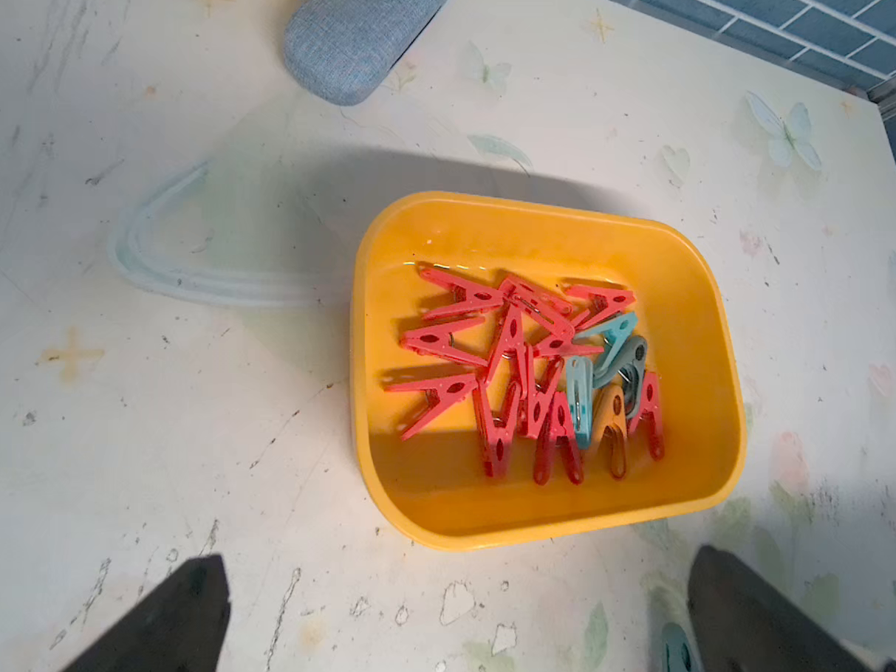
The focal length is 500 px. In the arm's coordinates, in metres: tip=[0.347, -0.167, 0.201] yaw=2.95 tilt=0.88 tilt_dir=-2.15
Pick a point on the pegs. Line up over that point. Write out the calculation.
Pegs: pixel (524, 374)
Where the gripper would land: (303, 494)
Gap right in the image: about 0.128 m
Gap up in the image: about 0.064 m
Image right, in the arm's axes = (cos(yaw), sin(yaw)) = (cos(2.95), sin(2.95)) = (-0.982, 0.190)
Image up, in the arm's axes = (-sin(yaw), cos(yaw)) = (-0.190, -0.982)
Move = gap right * image right + gap up * image up = 0.128 * (-0.982, 0.190) + 0.064 * (-0.190, -0.982) = (-0.138, -0.039) m
New position = tip + move = (0.347, -0.167) + (-0.138, -0.039) = (0.209, -0.206) m
Length of the move = sqrt((-0.138)^2 + (-0.039)^2) = 0.143 m
Lined up before the move (within 0.02 m)? 0.143 >= 0.02, so no
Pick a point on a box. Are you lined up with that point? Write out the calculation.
Box: pixel (530, 217)
Where the gripper would land: (303, 494)
Gap right in the image: about 0.115 m
Gap up in the image: about 0.149 m
Image right, in the arm's axes = (cos(yaw), sin(yaw)) = (cos(2.95), sin(2.95)) = (-0.982, 0.190)
Image up, in the arm's axes = (-sin(yaw), cos(yaw)) = (-0.190, -0.982)
Move = gap right * image right + gap up * image up = 0.115 * (-0.982, 0.190) + 0.149 * (-0.190, -0.982) = (-0.141, -0.124) m
New position = tip + move = (0.347, -0.167) + (-0.141, -0.124) = (0.206, -0.291) m
Length of the move = sqrt((-0.141)^2 + (-0.124)^2) = 0.188 m
Lined up (within 0.02 m)? 0.188 >= 0.02, so no
